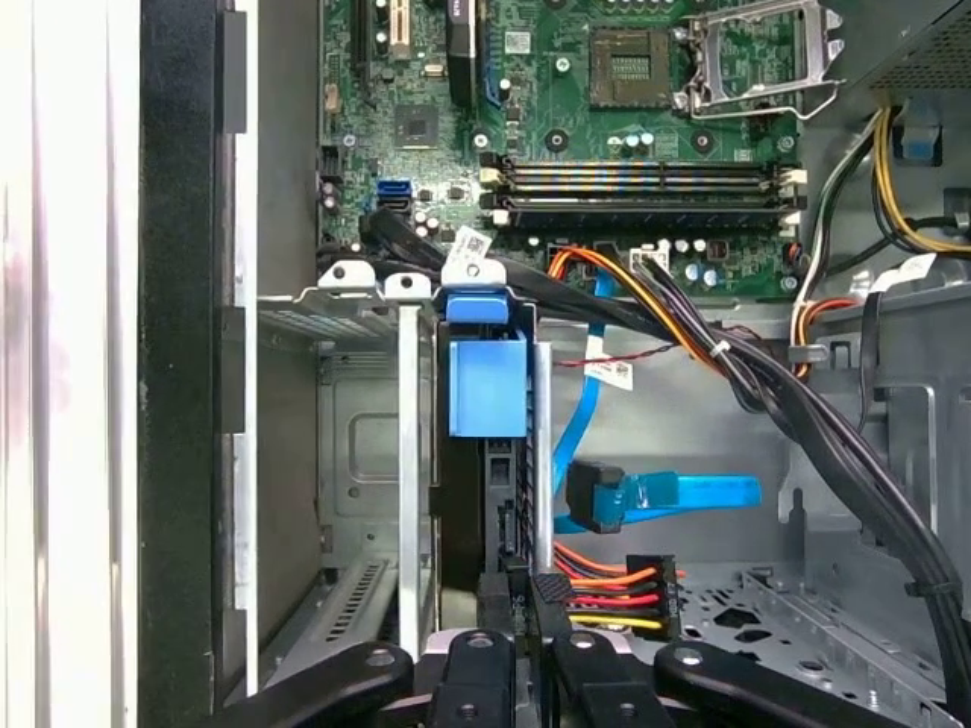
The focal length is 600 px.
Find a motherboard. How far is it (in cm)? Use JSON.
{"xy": [527, 122], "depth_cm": 30.6}
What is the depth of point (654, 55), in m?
0.31
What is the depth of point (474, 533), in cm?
16.7
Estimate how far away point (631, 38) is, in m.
0.31
